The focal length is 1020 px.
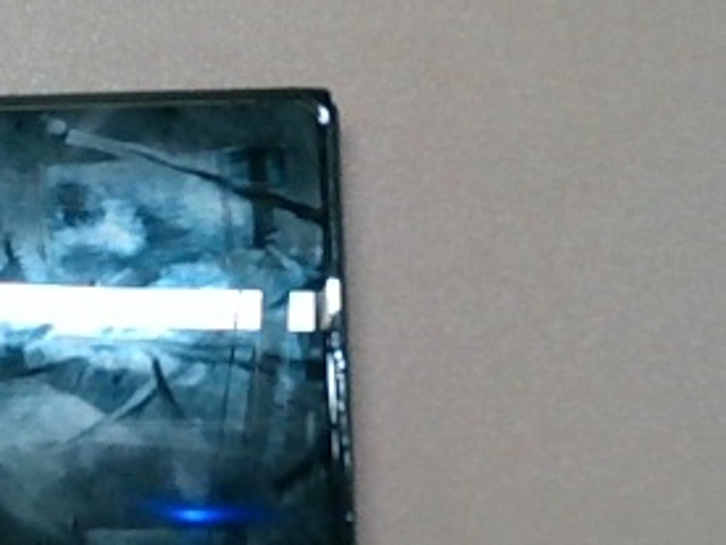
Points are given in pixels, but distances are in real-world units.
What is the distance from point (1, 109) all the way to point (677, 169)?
4.24 inches

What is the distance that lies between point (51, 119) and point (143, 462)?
0.05 meters

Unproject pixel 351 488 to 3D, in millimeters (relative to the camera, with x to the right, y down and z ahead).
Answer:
(-2, 31, 148)

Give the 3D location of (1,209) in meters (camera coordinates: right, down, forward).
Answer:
(-0.054, -0.009, 0.147)

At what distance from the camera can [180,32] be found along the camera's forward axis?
165mm

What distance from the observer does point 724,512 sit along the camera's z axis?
165 mm

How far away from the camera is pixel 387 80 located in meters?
0.17

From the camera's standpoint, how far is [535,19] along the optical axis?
0.571ft

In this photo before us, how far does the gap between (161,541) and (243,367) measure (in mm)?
28

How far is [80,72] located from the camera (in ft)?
0.53

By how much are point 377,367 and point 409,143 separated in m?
0.04

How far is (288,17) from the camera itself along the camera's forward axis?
0.551ft

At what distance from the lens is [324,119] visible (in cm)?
15.6

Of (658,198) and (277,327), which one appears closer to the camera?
(277,327)

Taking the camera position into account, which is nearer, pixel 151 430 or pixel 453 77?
pixel 151 430

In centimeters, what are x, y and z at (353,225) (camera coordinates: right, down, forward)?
(-0.2, -0.7, 16.4)

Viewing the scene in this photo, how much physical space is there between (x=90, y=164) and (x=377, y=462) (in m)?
0.06

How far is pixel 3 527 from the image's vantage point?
0.14 meters

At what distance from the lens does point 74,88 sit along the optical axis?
0.16 metres

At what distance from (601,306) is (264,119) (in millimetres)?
61
